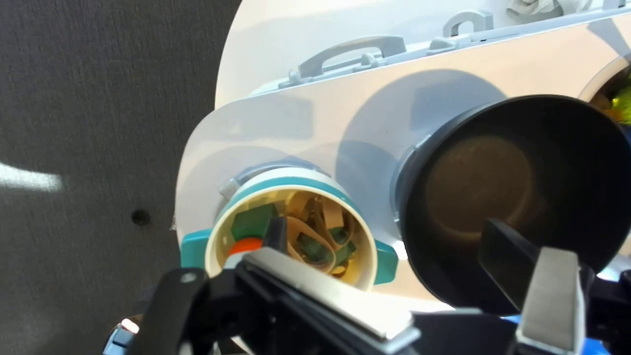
- Pick the farther one: the black pan @ (478, 183) or the spot at (501, 330).
- The black pan @ (478, 183).
- Roughly how far is the spot at (613, 184) from the black pan @ (478, 183) in the actual scene? No need to be exact.
- 9 cm.
- What's the depth of the spot at (432, 202) in this frame? No need to be exact.
- 31 cm.
- What's the as-the-crow-flies distance from the spot at (501, 330) to the spot at (572, 39)? No need to be exact.
- 32 cm.
